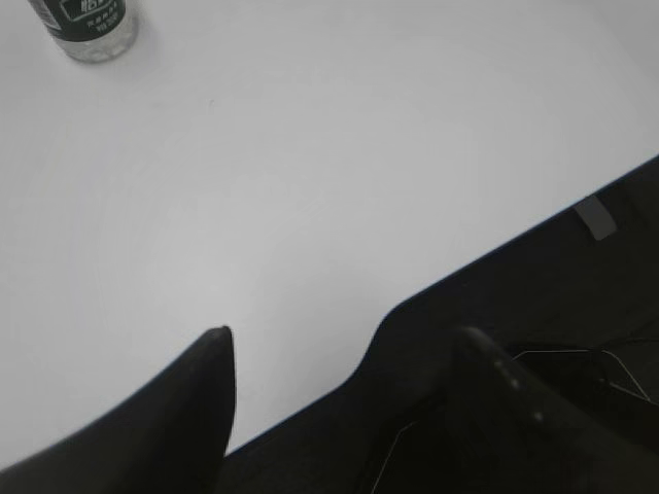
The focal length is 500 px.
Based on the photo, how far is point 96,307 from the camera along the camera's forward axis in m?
0.316

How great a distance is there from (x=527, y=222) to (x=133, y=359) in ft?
0.872

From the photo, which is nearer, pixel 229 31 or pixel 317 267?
pixel 317 267

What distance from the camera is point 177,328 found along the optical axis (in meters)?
0.312

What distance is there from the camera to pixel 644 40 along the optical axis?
0.398 meters

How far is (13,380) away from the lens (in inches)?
11.80

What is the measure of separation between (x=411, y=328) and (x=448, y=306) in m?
0.100

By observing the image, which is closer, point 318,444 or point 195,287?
point 195,287

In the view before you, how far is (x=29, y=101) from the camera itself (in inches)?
14.63

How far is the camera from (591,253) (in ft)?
3.848

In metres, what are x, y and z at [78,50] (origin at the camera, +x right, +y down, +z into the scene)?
(-0.181, -0.129, 0.369)

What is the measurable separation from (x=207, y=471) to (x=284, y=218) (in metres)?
0.245

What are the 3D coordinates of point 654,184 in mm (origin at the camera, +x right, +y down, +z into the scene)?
(784, -106, 1233)

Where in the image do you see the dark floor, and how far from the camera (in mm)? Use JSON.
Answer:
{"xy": [535, 298], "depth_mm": 1132}

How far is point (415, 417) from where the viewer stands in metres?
1.025

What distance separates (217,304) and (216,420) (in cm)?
21.9

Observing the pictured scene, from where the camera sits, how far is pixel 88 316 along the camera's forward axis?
31.4 cm

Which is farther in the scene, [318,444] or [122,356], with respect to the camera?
[318,444]
